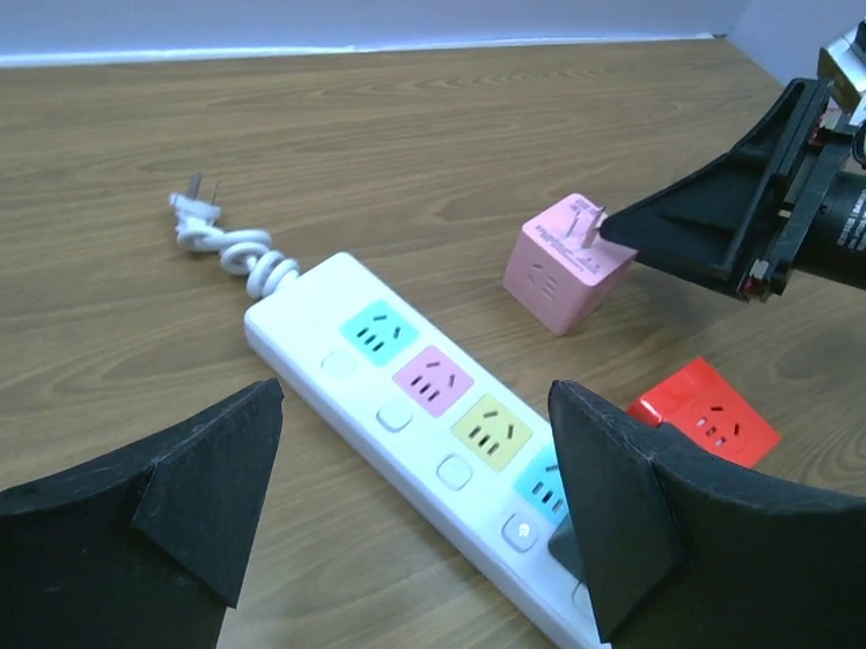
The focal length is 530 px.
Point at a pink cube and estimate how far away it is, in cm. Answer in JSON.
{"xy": [563, 269], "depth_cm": 32.3}
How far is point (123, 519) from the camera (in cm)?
7.6
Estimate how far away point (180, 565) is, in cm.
9.3
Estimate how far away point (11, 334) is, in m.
0.290
